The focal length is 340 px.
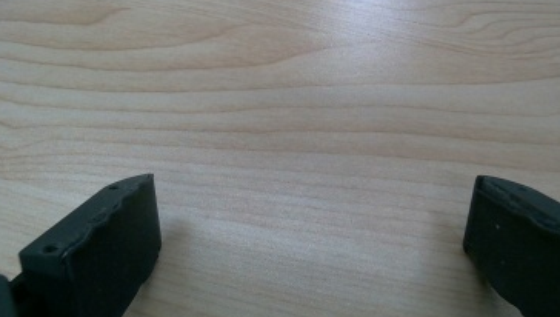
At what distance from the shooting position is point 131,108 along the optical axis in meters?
0.123

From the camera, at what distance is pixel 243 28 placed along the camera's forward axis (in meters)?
0.142

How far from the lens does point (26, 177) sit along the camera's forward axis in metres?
0.110

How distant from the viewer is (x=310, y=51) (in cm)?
13.6

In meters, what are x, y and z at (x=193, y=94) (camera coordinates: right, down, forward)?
(-0.032, -0.024, 0.126)

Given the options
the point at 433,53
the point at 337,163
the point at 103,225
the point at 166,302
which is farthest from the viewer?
the point at 433,53

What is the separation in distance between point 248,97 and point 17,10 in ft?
0.376

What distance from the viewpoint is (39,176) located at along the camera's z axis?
11.0cm

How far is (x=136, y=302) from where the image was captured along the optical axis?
0.091m

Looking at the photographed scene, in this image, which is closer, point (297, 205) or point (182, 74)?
point (297, 205)

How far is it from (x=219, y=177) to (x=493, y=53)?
12.0 cm

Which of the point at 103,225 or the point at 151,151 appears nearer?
the point at 103,225

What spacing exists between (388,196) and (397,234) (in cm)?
1.3

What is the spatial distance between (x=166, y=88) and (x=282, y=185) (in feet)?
0.194

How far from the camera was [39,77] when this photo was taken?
13.0 cm

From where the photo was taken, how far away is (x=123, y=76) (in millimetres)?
130

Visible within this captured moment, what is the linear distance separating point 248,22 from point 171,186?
0.261 feet

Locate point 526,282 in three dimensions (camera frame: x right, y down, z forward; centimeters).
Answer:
(5.0, 2.5, 6.5)

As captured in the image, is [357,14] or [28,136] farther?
[357,14]

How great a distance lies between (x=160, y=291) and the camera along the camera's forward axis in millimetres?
93

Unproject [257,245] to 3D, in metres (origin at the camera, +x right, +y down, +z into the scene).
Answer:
(-0.007, 0.026, 0.099)

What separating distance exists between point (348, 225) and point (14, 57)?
14.5 cm

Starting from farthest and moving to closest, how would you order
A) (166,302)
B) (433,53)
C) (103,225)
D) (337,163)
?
(433,53), (337,163), (166,302), (103,225)
